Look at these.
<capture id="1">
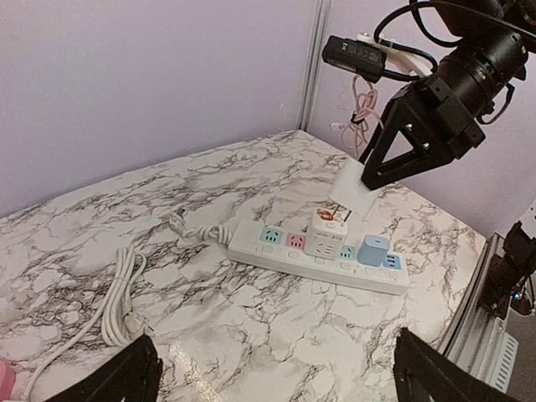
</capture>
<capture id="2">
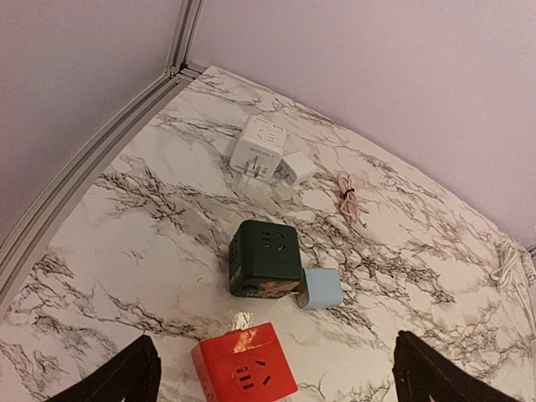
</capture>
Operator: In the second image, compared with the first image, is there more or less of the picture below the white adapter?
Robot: More
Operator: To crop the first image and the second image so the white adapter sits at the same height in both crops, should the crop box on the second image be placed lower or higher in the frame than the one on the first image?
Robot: Higher
